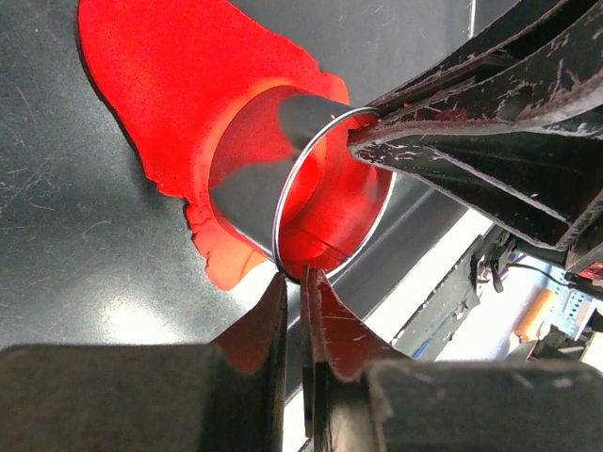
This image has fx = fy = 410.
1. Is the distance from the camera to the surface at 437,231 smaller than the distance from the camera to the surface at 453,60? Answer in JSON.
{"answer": false}
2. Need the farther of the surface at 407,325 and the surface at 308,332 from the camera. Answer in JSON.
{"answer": "surface at 407,325"}
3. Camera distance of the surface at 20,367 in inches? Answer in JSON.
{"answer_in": 1.3}
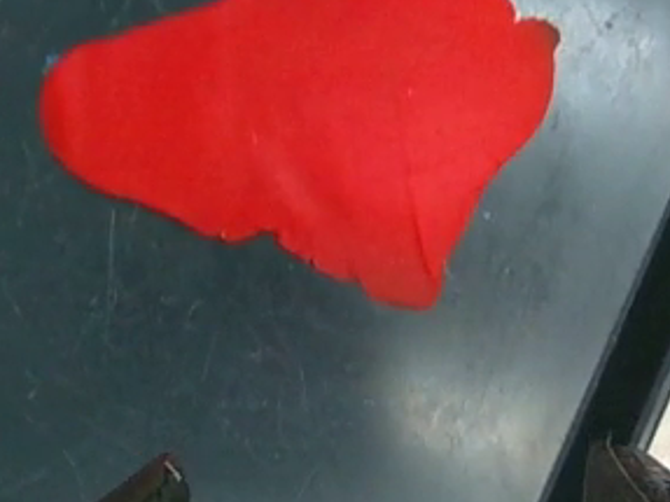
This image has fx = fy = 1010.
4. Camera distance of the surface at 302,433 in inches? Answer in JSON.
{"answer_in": 11.9}
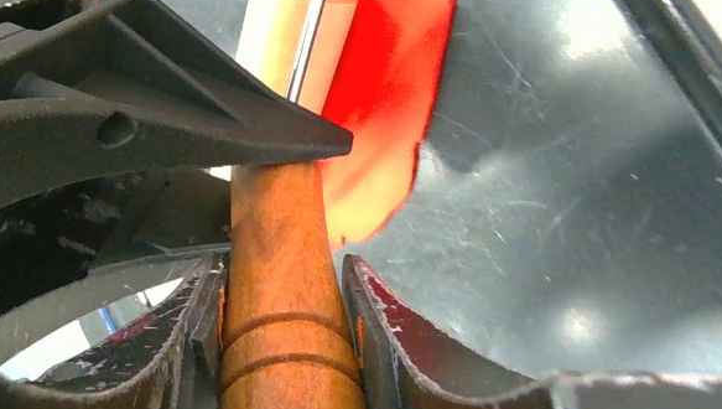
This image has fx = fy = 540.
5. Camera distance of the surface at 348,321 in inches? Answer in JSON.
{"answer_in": 4.8}
